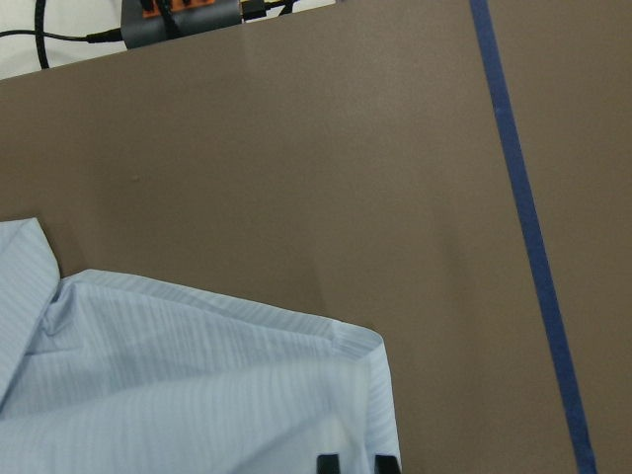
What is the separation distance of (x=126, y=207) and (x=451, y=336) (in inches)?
7.83

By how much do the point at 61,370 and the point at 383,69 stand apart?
0.252m

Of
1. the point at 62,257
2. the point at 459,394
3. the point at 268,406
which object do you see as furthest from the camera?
the point at 62,257

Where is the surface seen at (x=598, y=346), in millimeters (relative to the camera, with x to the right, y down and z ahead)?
(151, 59, 245)

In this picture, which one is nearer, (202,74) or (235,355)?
(235,355)

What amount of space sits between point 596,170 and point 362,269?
0.142 meters

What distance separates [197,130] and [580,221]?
0.224 metres

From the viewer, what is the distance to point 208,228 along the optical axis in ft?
0.865

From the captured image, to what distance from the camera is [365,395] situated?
0.720ft

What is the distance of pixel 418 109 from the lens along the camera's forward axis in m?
0.264

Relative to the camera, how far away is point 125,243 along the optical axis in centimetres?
26.5

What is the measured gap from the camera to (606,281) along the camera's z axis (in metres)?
0.248

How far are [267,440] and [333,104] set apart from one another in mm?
185

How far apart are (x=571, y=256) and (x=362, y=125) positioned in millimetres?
136

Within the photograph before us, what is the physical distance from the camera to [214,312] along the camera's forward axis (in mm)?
256

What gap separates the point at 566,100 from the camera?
0.260 m

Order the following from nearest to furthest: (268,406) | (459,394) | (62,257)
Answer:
(268,406)
(459,394)
(62,257)

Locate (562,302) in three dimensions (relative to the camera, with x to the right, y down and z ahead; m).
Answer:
(0.133, 0.037, 0.248)

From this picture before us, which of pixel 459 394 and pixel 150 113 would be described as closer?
pixel 459 394

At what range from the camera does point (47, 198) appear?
0.885 ft

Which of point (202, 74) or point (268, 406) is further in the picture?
point (202, 74)

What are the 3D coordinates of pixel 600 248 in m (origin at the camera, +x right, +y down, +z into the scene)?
(0.156, 0.007, 0.250)

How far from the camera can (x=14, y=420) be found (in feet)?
0.840
